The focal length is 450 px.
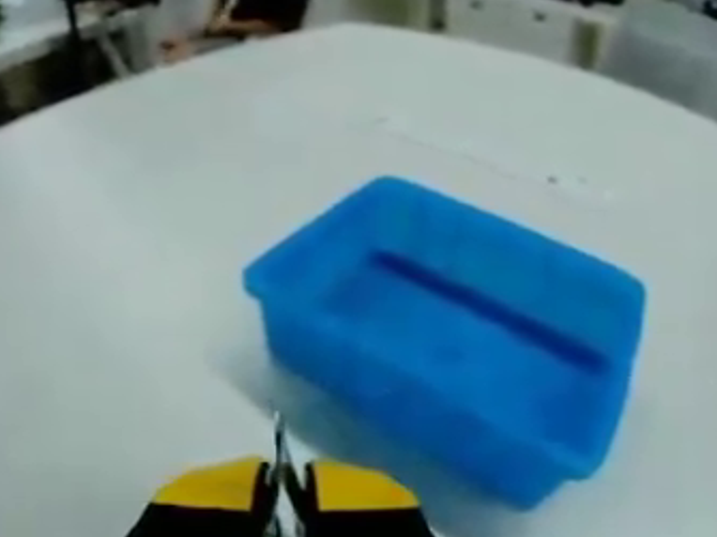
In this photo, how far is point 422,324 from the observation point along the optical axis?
253mm

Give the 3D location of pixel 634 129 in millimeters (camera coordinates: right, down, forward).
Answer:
(398, -182, 535)

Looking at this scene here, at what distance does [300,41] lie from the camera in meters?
0.834

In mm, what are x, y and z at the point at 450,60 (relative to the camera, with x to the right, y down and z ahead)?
(172, -356, 727)

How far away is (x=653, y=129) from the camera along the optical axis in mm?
548

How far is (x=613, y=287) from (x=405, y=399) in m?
0.126

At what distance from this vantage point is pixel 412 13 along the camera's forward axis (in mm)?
3173

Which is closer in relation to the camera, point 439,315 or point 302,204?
point 439,315

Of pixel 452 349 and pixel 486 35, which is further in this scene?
pixel 486 35

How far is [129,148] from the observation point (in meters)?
0.429

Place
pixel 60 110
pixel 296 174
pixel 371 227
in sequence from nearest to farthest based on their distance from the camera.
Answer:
pixel 371 227 < pixel 296 174 < pixel 60 110

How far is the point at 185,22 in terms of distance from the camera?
3.806m

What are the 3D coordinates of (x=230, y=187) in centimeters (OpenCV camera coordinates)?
(-10.7, -6.8, 36.6)

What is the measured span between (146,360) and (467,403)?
16.6 centimetres

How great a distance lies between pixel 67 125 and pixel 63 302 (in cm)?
38.8

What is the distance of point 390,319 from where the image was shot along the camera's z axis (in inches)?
10.03

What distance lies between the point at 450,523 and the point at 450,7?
269.8 centimetres

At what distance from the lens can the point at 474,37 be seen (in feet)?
7.486

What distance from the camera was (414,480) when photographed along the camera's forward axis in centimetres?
18.3

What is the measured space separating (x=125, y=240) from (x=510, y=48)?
8.000 feet

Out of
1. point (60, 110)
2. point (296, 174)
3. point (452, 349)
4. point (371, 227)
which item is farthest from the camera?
point (60, 110)

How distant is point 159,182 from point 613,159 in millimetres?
478

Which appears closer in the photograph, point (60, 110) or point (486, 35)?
point (60, 110)
